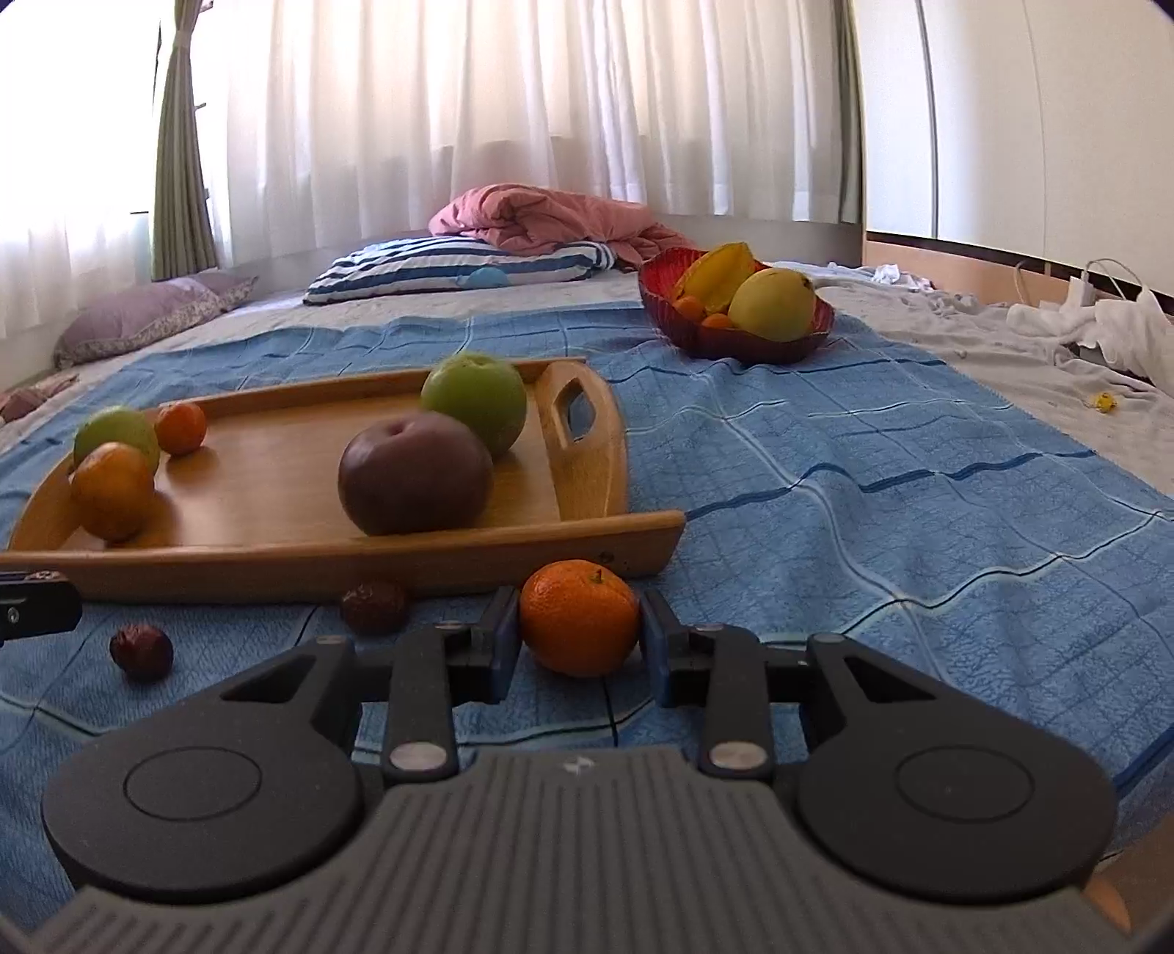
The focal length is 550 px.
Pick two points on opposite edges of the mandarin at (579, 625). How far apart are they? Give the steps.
True size ≈ 3.1 cm
Opposite edges: (579, 559), (579, 677)
Size in the image = 677 − 559 = 118 px
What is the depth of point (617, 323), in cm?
64.1
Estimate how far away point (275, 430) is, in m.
0.354
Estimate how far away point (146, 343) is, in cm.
101.4
